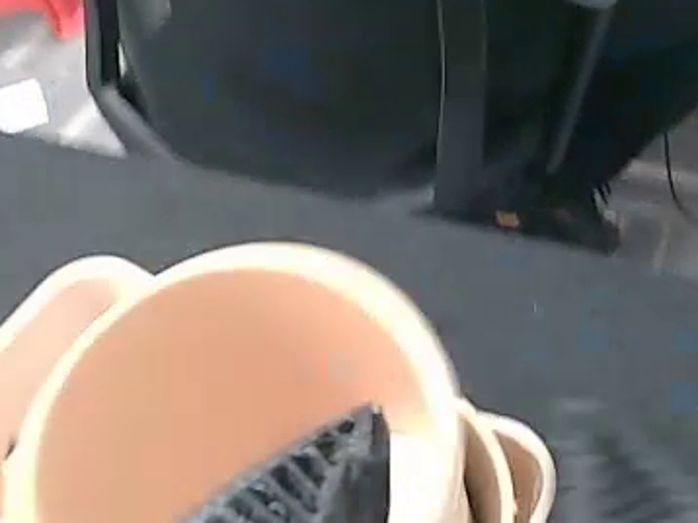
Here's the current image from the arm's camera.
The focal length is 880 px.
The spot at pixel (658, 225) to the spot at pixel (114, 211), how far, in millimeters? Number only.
896

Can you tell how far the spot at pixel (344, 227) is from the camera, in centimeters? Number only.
41.8

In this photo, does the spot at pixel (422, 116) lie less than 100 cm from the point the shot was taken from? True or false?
True

